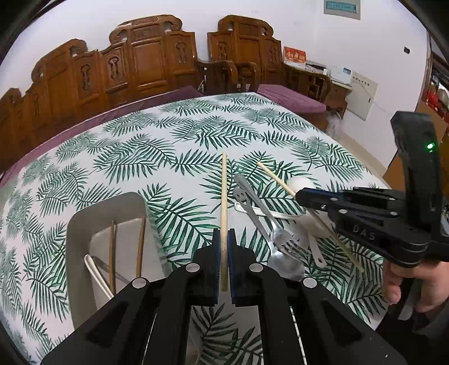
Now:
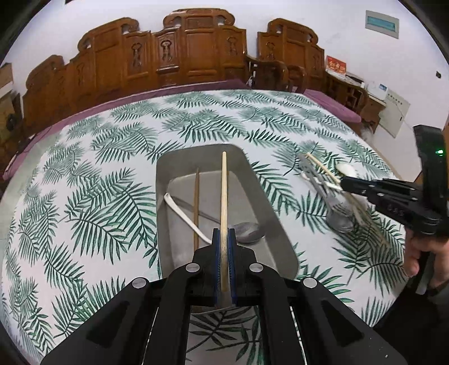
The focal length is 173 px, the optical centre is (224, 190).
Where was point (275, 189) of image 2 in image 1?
[199, 234]
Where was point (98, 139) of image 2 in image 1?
[42, 186]
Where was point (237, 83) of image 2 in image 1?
[189, 91]
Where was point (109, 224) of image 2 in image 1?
[53, 285]
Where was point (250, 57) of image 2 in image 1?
[200, 61]
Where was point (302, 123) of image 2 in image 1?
[247, 129]
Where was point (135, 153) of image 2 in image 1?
[68, 203]
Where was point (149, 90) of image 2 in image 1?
[101, 113]
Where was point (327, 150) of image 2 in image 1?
[277, 160]
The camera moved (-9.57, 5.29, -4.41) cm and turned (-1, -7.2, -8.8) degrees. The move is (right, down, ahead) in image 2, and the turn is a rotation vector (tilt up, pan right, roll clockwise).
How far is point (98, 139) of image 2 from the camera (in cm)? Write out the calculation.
In image 1: (42, 186)
Lens distortion: too large to triangulate
Estimated depth ≈ 36.1 cm
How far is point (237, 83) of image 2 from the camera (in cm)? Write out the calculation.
In image 1: (189, 91)
Lens distortion: too large to triangulate
Estimated depth ≈ 104.8 cm
